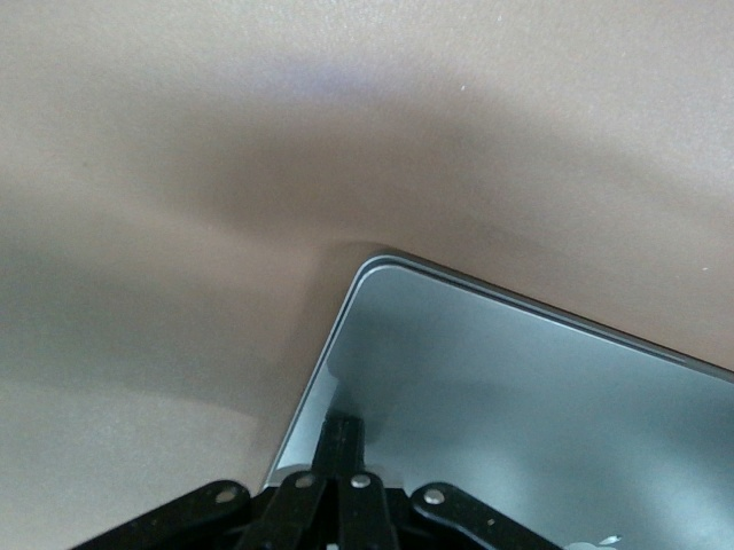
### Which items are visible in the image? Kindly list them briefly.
Grey laptop-like device, black gripper, beige surface

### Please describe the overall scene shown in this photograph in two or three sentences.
A flat, metallic grey device with a rounded corner, resembling a closed laptop, rests on a plain beige surface. A black gripper with visible screws extends into view from the bottom edge, over the corner of the device. Soft shadows fall across the surface, and part of a shiny logo is visible on the device at the bottom edge.

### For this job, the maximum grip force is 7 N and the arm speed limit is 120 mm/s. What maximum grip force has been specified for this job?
The maximum grip force specified is 7 N.

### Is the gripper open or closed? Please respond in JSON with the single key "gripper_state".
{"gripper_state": "closed"}

### which one closer to camera, the grey lid at (516, 390) or point (710, 517)?
the grey lid at (516, 390)

### What's the front-to-back distance from point (263, 203) to point (162, 464), relative to the camera?
approximately 4.7 centimetres

